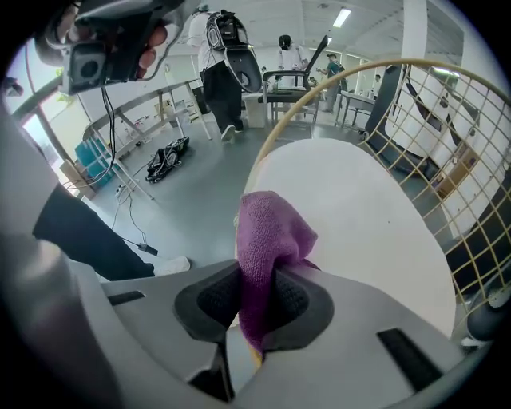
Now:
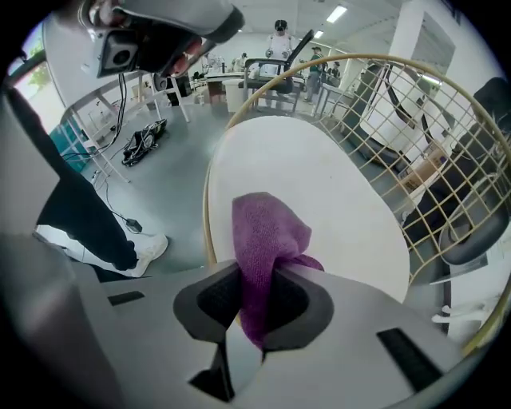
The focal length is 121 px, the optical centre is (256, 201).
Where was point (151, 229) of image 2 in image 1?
[173, 252]
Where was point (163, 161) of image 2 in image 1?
[186, 179]
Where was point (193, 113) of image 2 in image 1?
[214, 129]
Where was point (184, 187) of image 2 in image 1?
[208, 207]
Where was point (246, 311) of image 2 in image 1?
on the gripper
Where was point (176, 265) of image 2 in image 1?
hidden
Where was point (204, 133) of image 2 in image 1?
[226, 150]
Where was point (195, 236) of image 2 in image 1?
[218, 260]
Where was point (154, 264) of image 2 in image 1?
hidden
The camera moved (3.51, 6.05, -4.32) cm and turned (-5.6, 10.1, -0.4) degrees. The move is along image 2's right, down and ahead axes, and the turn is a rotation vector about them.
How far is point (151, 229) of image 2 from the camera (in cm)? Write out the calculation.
Match in image 1: (173, 252)
Lens distortion: too large to triangulate
Depth by eye ≈ 58.7 cm
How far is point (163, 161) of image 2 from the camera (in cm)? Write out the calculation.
Match in image 1: (186, 179)
Lens distortion: too large to triangulate
Depth by eye ≈ 88.7 cm
